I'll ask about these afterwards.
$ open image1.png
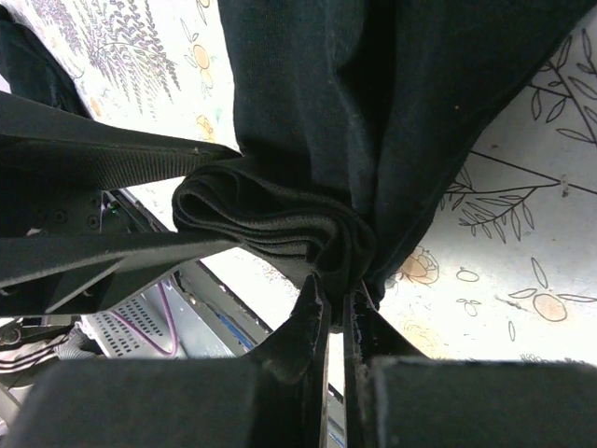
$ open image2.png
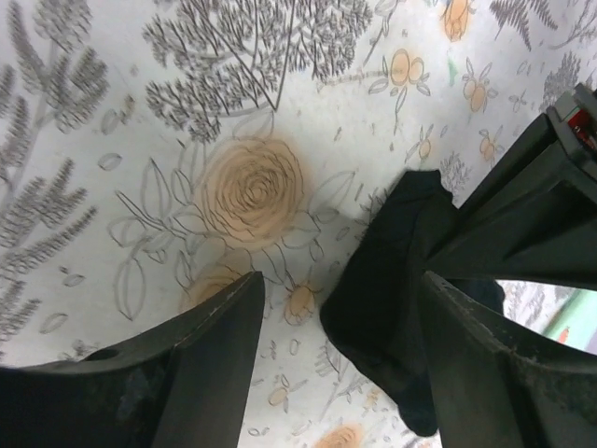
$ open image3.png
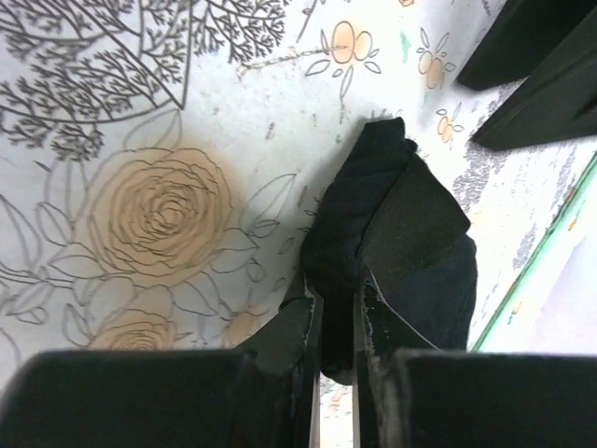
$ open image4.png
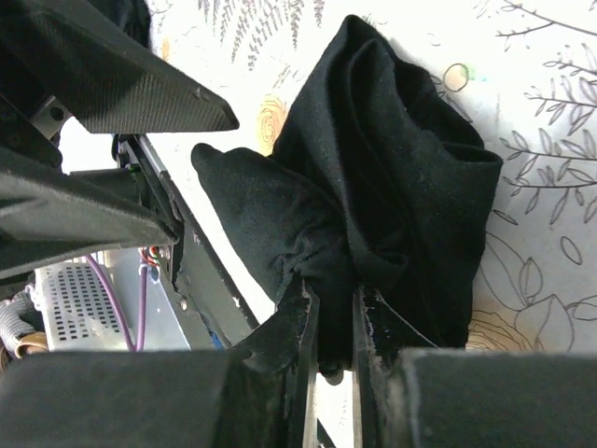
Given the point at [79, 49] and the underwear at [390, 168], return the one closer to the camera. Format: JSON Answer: {"result": "underwear at [390, 168]"}
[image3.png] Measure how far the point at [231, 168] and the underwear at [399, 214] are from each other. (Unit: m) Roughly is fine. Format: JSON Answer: {"result_m": 0.07}
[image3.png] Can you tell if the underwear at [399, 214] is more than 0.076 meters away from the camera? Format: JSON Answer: {"result": true}
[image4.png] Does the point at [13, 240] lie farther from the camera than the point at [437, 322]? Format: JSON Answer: {"result": true}
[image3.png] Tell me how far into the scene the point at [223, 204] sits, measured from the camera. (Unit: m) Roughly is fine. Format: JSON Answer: {"result_m": 0.12}
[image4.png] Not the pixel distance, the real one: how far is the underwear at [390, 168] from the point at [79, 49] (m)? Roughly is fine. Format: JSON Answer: {"result_m": 0.11}
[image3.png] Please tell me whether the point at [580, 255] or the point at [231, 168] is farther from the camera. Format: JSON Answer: {"result": "point at [580, 255]"}
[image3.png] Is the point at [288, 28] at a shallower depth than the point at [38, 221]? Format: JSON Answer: {"result": false}
